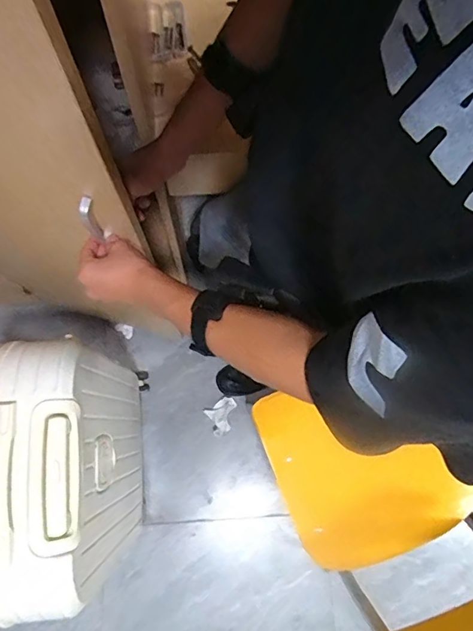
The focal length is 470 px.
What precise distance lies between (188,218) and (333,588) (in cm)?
103.9

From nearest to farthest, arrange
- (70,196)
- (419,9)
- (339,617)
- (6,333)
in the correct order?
(419,9), (70,196), (339,617), (6,333)

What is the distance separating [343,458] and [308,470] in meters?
0.072

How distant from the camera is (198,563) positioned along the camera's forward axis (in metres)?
1.221

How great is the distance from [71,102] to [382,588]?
4.211ft

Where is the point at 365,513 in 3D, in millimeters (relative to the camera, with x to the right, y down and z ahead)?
(241, 369, 885)

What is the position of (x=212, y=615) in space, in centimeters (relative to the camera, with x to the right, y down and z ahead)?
(-6.0, 74.4, 117.6)

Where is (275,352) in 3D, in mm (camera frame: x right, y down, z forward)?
(32, 30, 392)

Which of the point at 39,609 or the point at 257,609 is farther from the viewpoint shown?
the point at 257,609

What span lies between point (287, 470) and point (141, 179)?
1.972ft

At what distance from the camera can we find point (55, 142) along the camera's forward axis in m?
0.509

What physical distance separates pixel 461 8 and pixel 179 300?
1.115 ft

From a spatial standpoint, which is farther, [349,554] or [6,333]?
[6,333]

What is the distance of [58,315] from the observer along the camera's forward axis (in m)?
1.258

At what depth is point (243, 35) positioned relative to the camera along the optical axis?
1.460ft

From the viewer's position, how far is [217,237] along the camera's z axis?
0.891 m

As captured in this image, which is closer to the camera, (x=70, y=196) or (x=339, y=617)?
(x=70, y=196)

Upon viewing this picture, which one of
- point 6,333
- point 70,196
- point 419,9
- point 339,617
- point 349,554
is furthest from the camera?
point 6,333

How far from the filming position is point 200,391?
4.272 ft

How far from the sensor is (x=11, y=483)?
0.648 m

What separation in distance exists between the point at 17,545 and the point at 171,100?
664mm

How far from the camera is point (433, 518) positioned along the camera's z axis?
87.3 centimetres

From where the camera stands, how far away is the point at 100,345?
1.267 meters
